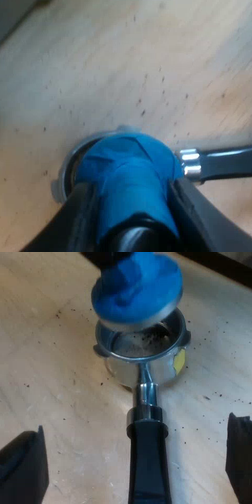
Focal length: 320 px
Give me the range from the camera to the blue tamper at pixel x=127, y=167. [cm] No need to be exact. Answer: 12 centimetres
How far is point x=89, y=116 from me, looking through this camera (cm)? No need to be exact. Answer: 22 centimetres
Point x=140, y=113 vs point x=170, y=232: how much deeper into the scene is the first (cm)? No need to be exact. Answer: 14 centimetres
